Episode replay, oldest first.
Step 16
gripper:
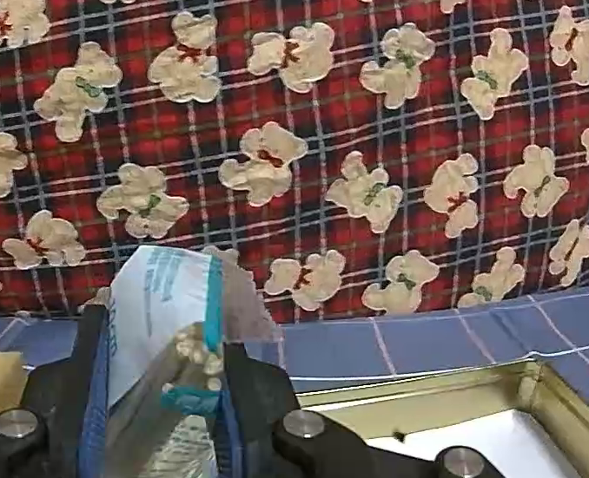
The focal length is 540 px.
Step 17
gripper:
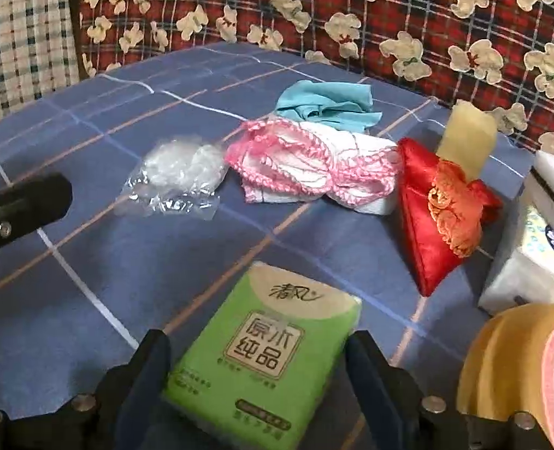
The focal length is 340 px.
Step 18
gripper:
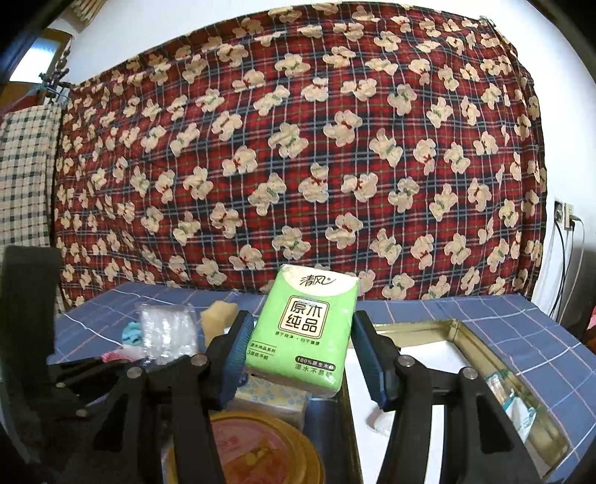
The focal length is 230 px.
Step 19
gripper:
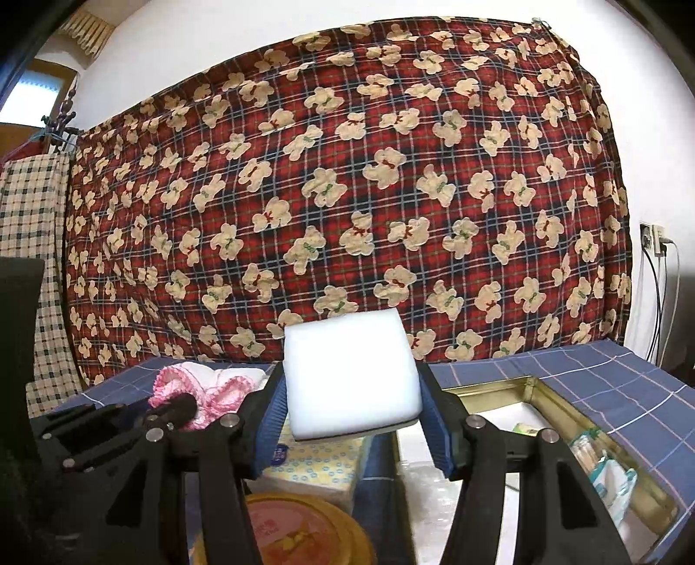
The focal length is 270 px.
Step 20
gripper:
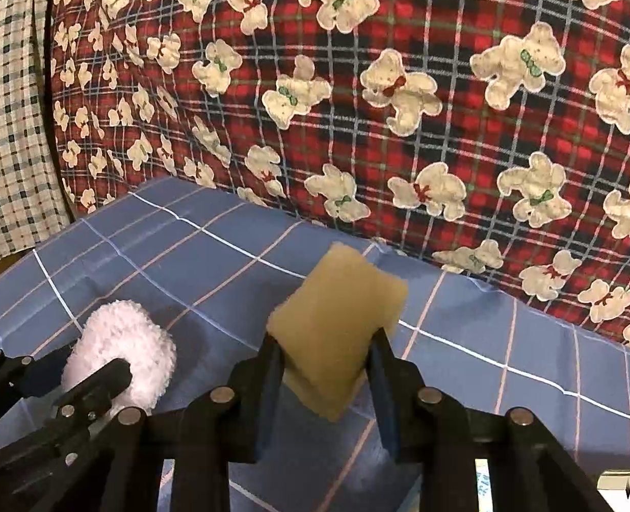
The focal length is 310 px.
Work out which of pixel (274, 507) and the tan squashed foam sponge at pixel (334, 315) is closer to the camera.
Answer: the tan squashed foam sponge at pixel (334, 315)
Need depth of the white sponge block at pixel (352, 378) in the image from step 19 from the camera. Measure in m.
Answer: 0.107 metres
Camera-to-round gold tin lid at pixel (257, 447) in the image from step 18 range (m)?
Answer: 0.117 metres
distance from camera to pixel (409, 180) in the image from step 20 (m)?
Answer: 0.272 metres
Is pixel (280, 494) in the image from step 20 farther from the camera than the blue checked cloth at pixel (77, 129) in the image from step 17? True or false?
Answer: false
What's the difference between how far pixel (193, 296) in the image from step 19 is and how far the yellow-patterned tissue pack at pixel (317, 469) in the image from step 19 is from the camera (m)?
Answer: 0.316 metres
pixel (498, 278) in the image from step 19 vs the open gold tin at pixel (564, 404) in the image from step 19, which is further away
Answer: pixel (498, 278) in the image from step 19
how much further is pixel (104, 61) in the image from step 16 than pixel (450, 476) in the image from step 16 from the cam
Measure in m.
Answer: 0.323 metres
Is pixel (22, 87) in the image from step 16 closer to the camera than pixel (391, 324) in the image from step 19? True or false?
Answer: false
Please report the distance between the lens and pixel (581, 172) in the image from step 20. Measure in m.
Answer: 0.183 metres
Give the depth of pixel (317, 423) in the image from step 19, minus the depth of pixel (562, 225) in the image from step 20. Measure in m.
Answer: -0.121 metres
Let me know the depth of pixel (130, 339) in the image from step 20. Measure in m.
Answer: 0.143 metres
